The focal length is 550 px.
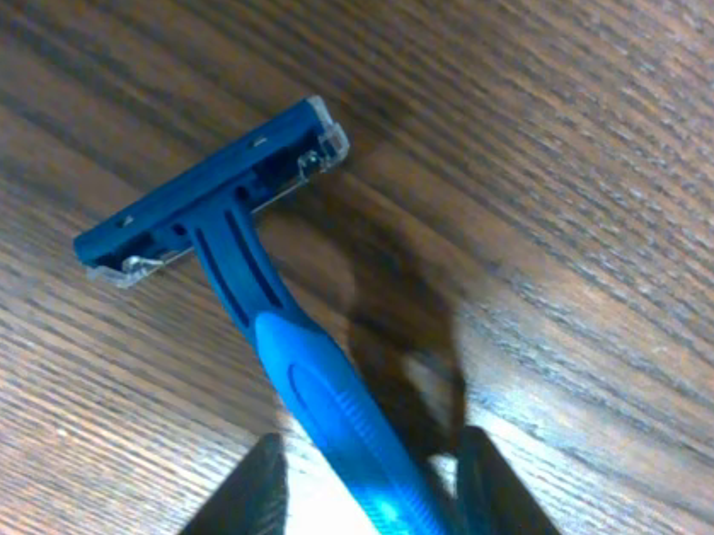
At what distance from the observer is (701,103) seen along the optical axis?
0.091m

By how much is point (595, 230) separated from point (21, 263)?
0.318 feet

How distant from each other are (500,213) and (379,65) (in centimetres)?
3.1

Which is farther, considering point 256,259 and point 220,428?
point 220,428

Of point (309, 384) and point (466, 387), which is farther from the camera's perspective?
point (466, 387)

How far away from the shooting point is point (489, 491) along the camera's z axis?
0.234ft

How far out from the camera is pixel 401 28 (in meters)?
0.085

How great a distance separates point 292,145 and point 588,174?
5.0 centimetres

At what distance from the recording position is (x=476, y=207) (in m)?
0.093

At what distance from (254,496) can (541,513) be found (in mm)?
35

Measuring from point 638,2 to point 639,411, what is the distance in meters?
0.071

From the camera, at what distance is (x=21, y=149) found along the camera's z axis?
0.285ft

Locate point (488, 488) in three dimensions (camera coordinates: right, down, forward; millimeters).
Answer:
(17, 29, 72)

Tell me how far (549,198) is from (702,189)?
2.7 centimetres

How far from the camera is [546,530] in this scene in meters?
0.063

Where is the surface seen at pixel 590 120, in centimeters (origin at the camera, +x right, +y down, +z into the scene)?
(3.8, -2.4, 9.0)

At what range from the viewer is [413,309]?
96 mm

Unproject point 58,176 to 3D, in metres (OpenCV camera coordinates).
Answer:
(-0.048, -0.015, 0.088)

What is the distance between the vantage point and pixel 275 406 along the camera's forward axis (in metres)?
0.099

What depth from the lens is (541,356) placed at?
3.91 inches

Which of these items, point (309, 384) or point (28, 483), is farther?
point (28, 483)
